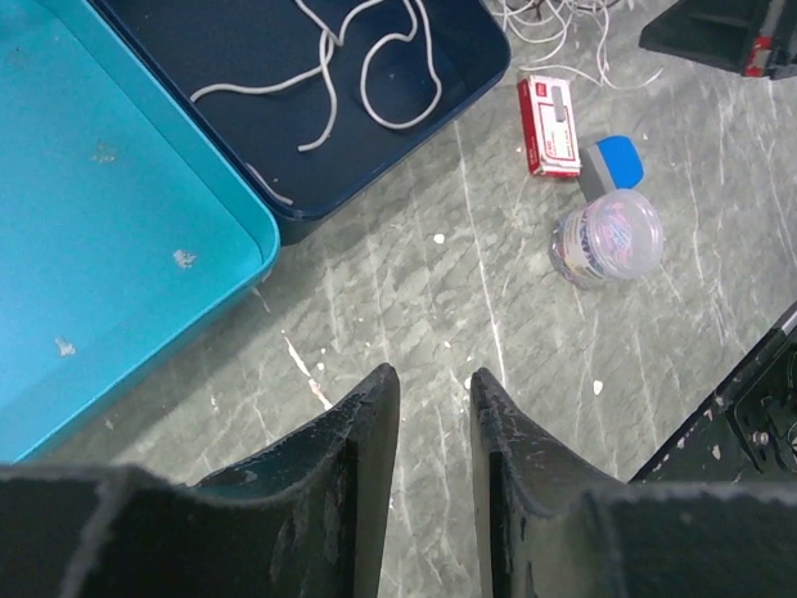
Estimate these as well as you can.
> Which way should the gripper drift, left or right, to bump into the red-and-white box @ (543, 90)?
Right
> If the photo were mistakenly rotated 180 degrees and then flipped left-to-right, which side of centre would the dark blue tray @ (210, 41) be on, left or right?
Left
